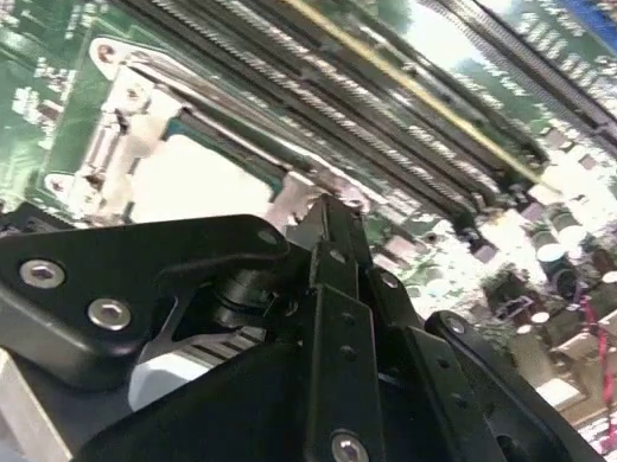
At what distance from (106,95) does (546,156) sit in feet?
0.47

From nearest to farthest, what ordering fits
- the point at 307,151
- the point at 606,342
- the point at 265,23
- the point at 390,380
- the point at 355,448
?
1. the point at 355,448
2. the point at 390,380
3. the point at 265,23
4. the point at 307,151
5. the point at 606,342

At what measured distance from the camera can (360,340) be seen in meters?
0.09

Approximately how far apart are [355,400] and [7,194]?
0.557ft

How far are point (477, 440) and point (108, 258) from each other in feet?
0.22

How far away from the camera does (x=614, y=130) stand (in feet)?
0.46

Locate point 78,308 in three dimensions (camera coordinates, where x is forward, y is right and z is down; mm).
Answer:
(68, -34, 11)

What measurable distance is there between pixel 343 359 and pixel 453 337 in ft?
0.14

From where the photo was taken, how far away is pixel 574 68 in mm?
141

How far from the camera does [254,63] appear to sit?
0.470ft

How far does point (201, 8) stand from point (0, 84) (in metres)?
0.08

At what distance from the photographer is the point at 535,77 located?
13.5 cm

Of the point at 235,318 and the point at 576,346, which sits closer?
the point at 235,318

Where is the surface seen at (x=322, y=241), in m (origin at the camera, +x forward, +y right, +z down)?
(0.126, 0.004, 0.003)

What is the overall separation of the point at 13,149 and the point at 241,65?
0.09 metres

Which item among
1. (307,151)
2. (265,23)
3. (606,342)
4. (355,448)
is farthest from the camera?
(606,342)

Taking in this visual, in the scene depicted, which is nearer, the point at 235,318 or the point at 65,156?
the point at 235,318

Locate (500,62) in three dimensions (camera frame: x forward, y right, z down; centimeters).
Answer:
(13.7, 5.5, -4.9)

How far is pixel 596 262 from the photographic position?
0.18 meters

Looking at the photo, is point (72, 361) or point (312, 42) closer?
point (72, 361)

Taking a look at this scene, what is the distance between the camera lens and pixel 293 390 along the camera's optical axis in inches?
3.00

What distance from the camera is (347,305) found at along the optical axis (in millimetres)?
97

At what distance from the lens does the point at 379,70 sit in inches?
5.61
